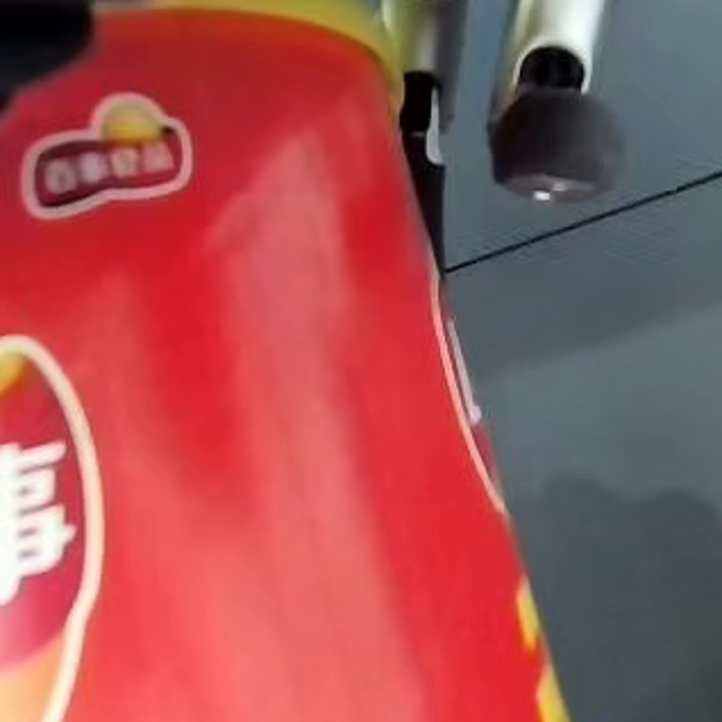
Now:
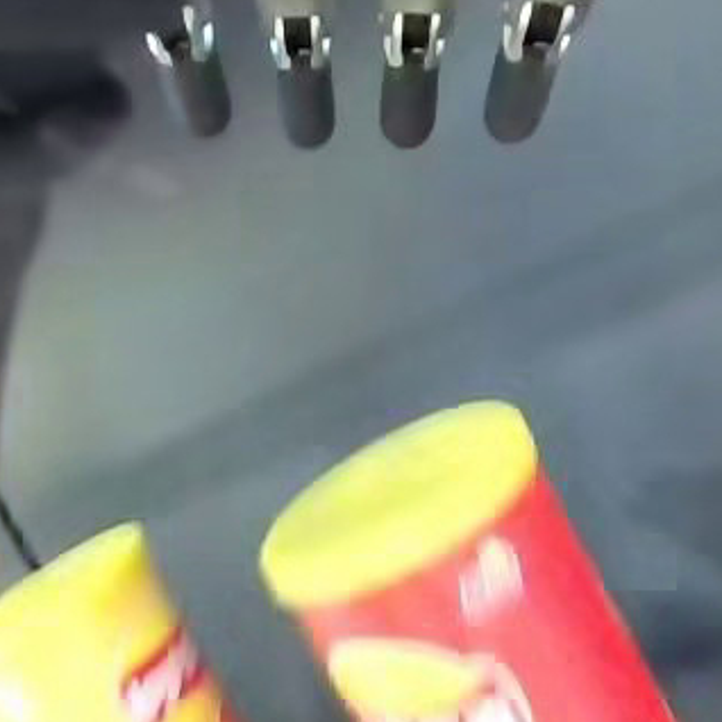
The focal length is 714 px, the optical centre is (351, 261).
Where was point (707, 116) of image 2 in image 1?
out of view
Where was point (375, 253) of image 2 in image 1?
hidden
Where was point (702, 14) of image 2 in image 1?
out of view
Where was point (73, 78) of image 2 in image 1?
on the gripper
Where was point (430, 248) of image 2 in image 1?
hidden
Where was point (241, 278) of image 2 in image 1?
hidden
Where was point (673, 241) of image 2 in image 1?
[665, 254]
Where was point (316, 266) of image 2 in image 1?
hidden
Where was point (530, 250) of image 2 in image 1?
[476, 241]
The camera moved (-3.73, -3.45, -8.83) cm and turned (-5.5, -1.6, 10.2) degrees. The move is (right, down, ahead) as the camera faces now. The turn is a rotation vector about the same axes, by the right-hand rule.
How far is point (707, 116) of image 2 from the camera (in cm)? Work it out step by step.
In image 1: out of view, so can't triangulate
Estimated depth ≈ 30.8 cm
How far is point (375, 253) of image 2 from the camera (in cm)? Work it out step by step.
In image 1: hidden, so can't triangulate
Estimated depth ≈ 36.5 cm
